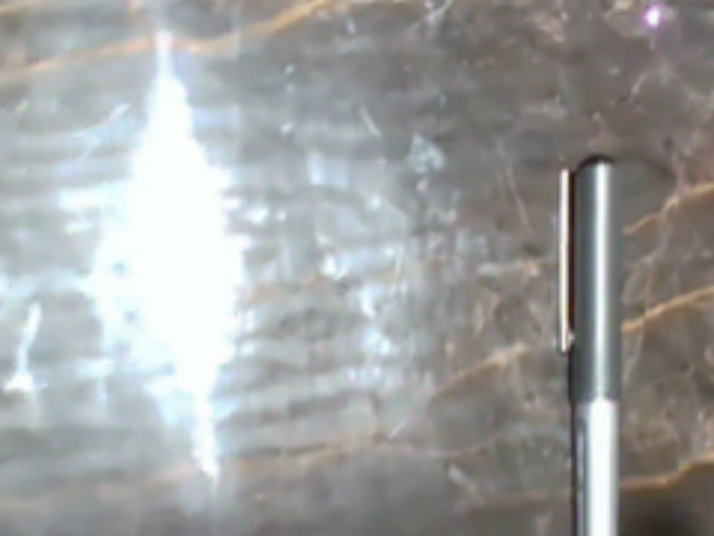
What's the z-distance of the surface at (480, 195) from the camera?
=> about 33.2 centimeters
From this vantage point, how far off is the surface at (10, 311)?
=> about 31.4 centimeters
Tell me the distance between the camera and the surface at (132, 46).
=> about 32.5 centimeters
Estimate depth: the surface at (391, 28).
=> about 33.4 centimeters
For the log: distance between the surface at (40, 93) and the surface at (480, 195)?
=> about 10.8 centimeters
depth of the surface at (40, 93)
=> about 32.1 centimeters
Checking: how far is the surface at (531, 34) from my camera right now?
=> about 33.8 centimeters
Tell me how far into the scene the surface at (426, 358) sits, measured from the camera.
=> about 32.5 centimeters
